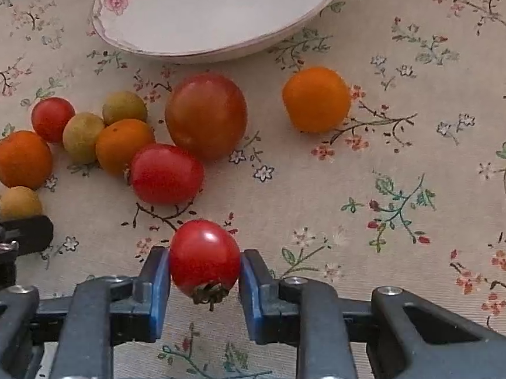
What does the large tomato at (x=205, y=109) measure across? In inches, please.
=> About 1.6 inches.
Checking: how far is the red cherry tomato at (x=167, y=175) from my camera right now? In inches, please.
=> That's 7.8 inches.
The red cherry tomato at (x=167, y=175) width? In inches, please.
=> Around 1.4 inches, I'd say.
